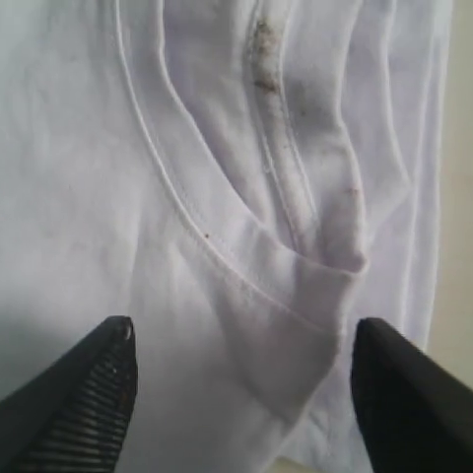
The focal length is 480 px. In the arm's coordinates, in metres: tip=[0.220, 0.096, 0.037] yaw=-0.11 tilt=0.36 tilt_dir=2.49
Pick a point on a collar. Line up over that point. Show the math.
Collar: pixel (227, 260)
Going straight down, the gripper lands at: (276, 297)
Gap right in the image ≈ -0.017 m
Gap up in the image ≈ 0.010 m
Image right, in the arm's axes = (cos(yaw), sin(yaw)) = (cos(-0.11), sin(-0.11)) = (0.994, -0.110)
Image up, in the arm's axes = (-sin(yaw), cos(yaw)) = (0.110, 0.994)
Move = gap right × image right + gap up × image up = -0.017 × (0.994, -0.110) + 0.010 × (0.110, 0.994) = (-0.016, 0.012) m
New position = tip + move = (0.220, 0.096) + (-0.016, 0.012) = (0.204, 0.108) m
Length of the move = √((-0.016)² + 0.012²) = 0.02000 m
Lined up before the move (within 0.02 m)? 0.02000 ≥ 0.02, so no
